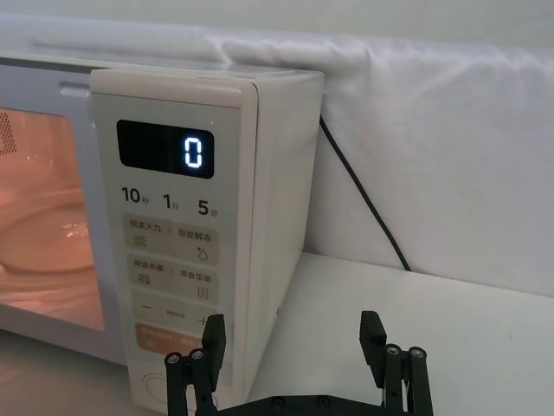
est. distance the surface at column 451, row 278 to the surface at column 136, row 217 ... 44.4 cm
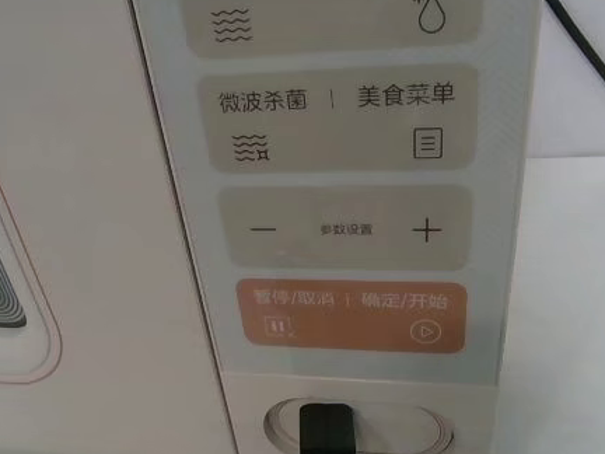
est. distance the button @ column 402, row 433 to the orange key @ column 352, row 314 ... 4.8 cm
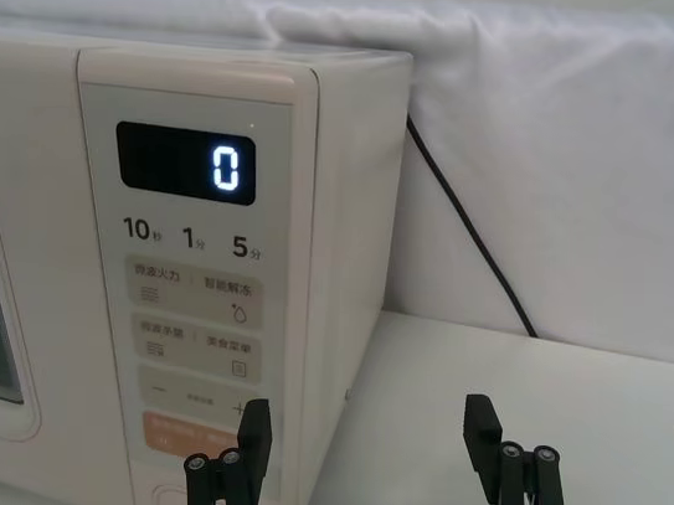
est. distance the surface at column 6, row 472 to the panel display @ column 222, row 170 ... 23.6 cm
